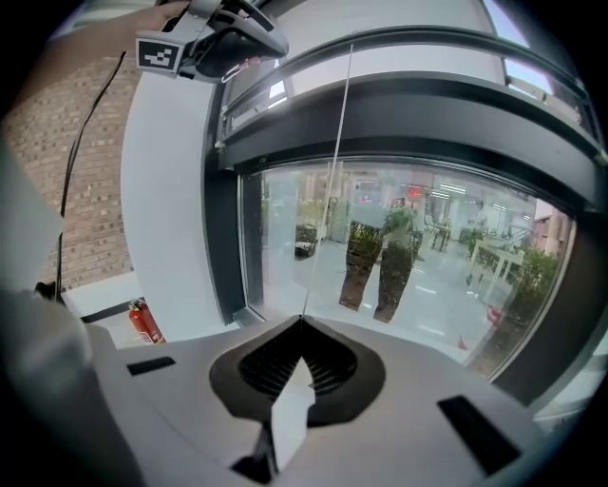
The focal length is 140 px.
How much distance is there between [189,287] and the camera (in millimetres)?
441

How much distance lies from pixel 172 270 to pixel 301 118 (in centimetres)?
56.6

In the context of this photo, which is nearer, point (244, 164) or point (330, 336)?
point (330, 336)

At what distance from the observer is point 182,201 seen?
14.25 inches

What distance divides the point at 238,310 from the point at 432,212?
0.746 meters

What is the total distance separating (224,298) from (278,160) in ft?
1.791

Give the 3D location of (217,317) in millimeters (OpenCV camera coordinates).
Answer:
(-377, 322, 541)

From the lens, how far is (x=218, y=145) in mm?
356

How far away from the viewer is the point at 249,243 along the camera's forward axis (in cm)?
53.8

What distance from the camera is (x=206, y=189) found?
39.9 centimetres

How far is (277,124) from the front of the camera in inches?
9.19

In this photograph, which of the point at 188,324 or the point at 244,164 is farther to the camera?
the point at 188,324

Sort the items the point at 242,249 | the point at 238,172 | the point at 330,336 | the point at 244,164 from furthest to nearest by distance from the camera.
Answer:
the point at 242,249 → the point at 238,172 → the point at 244,164 → the point at 330,336

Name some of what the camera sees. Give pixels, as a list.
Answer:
- red fire extinguisher (142, 323)
- thin pull cord (338, 144)

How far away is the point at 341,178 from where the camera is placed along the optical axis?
0.299 metres

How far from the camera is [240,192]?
1.581 feet

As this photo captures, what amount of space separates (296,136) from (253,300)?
611mm

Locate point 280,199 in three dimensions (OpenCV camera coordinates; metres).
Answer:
(-0.068, -0.139, 0.433)
